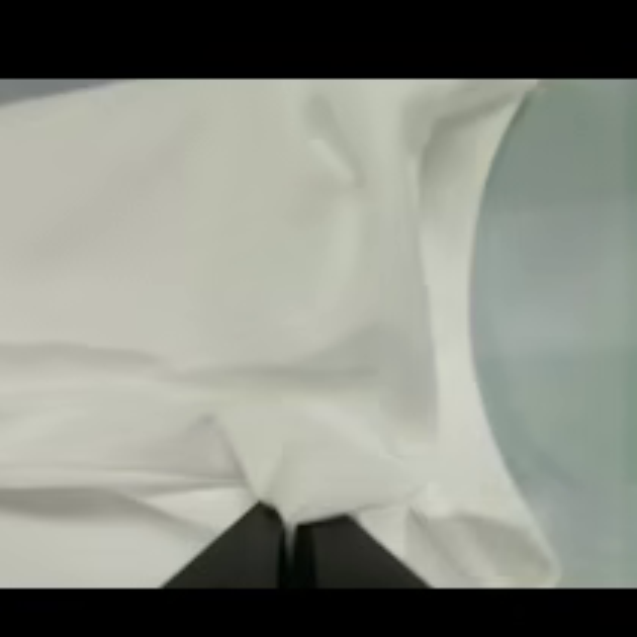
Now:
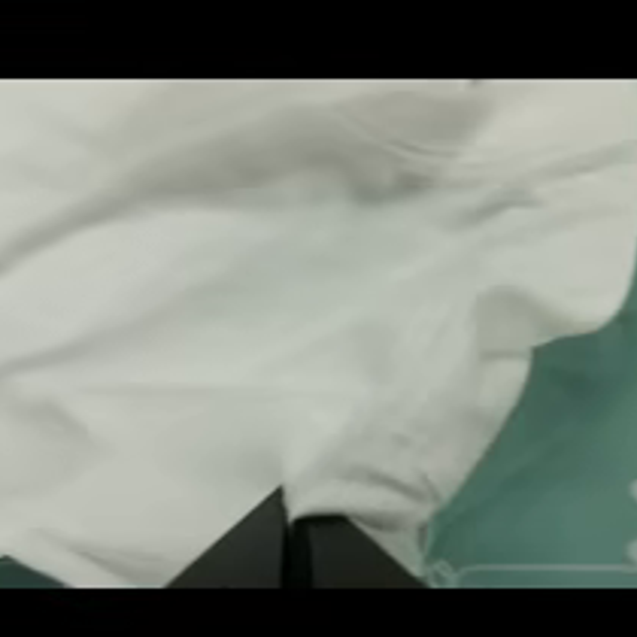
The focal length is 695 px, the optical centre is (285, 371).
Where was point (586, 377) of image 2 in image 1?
out of view
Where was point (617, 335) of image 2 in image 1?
out of view
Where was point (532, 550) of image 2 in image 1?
out of view
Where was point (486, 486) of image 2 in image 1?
out of view
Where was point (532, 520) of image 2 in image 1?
out of view
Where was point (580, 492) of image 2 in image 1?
out of view
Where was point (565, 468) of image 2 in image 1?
out of view
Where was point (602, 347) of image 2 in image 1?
out of view
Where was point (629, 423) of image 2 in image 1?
out of view
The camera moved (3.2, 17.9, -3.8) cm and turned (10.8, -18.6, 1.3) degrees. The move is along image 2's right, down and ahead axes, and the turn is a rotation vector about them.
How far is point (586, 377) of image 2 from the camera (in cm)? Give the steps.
Match in image 1: out of view, so can't triangulate
Estimated depth ~ 23.2 cm
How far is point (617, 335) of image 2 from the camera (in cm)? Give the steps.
Match in image 1: out of view, so can't triangulate
Estimated depth ~ 22.4 cm
